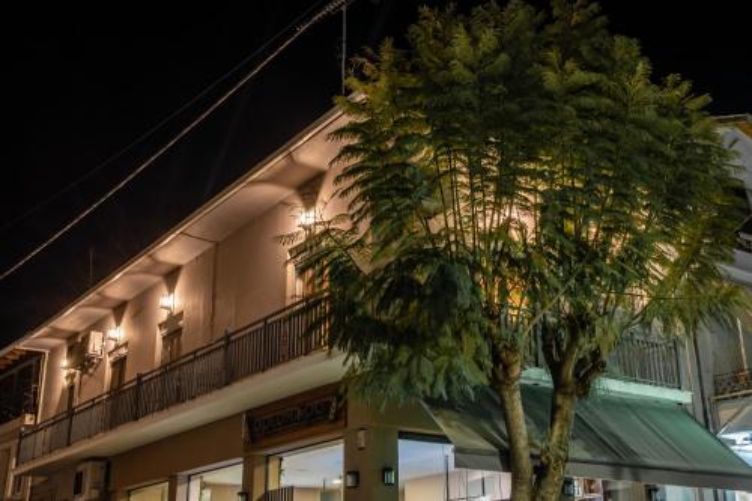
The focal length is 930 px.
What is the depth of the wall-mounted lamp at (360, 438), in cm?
1421.9
